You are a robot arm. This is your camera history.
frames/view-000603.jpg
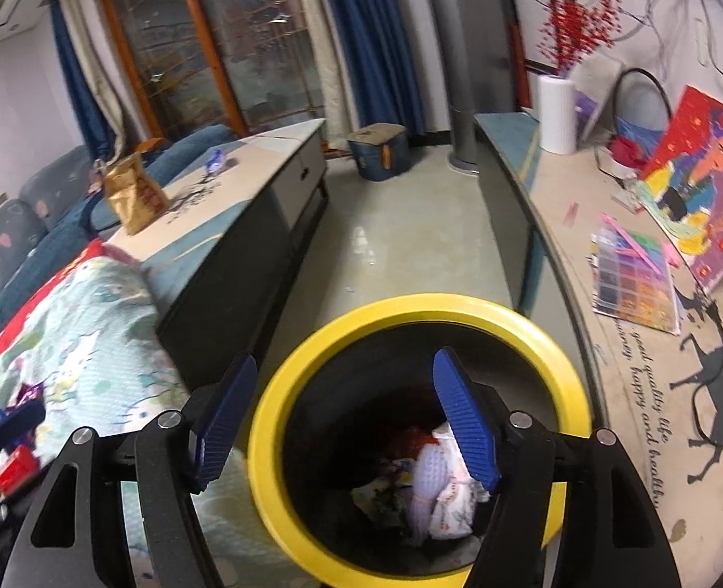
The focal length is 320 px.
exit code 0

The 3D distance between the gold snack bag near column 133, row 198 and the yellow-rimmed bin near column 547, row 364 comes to 1.1 meters.
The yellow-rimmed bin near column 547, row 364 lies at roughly 0.2 meters from the camera.
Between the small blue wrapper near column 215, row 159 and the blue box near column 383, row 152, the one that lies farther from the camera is the blue box.
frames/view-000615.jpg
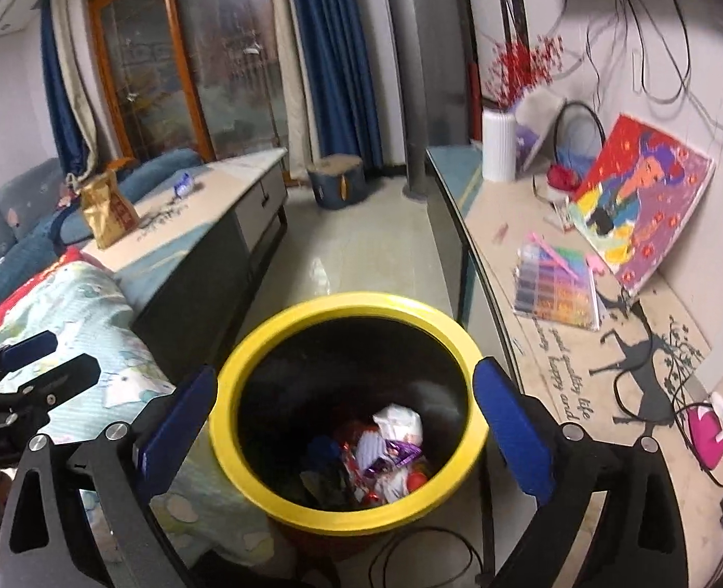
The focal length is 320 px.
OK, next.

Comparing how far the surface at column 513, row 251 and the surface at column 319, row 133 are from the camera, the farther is the surface at column 319, row 133.
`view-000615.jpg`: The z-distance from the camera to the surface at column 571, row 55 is 0.5 meters.
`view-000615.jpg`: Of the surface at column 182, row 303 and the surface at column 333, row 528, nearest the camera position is the surface at column 333, row 528.
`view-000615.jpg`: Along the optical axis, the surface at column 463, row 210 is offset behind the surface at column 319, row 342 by 0.3 meters.
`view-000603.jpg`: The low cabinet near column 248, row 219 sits 0.8 meters from the camera.
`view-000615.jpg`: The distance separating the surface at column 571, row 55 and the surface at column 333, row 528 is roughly 1.0 meters.
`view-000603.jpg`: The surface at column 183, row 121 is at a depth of 2.1 meters.
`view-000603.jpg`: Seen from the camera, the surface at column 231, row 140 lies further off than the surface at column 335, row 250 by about 0.7 meters.
